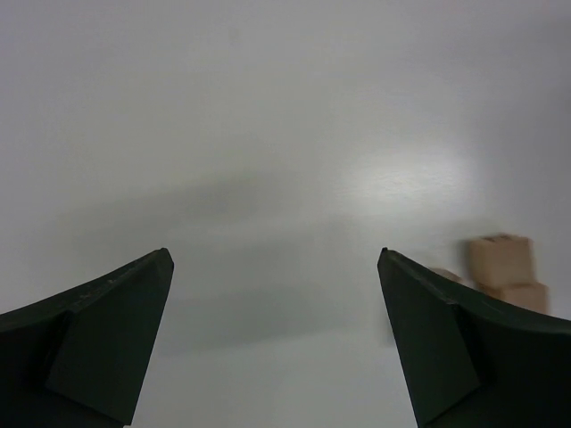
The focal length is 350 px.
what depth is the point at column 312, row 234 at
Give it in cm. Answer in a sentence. The z-distance from the camera to the point at column 312, row 234 is 26.1 cm.
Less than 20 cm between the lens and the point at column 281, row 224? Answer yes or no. No
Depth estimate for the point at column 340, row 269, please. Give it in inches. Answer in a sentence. The range from the camera to the point at column 340, row 269 is 10.3 in.
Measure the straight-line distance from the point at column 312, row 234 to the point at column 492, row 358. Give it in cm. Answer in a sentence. From the point at column 312, row 234 to the point at column 492, row 358 it is 19.5 cm.
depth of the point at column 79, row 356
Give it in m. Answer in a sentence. From the lens, the point at column 79, row 356 is about 0.085 m away.
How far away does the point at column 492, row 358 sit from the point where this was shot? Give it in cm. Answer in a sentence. The point at column 492, row 358 appears at a camera distance of 6.8 cm.
